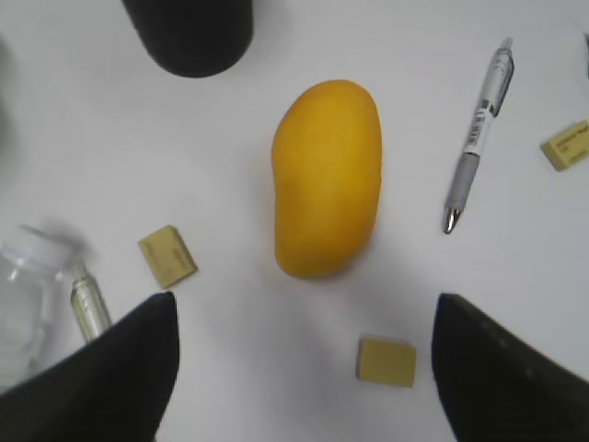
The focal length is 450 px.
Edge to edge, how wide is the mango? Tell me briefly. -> The mango is roughly 60 mm across.
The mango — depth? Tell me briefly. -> The mango has a depth from the camera of 236 mm.
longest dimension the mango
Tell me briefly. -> The true length of the mango, not its pixel size, is 112 mm.
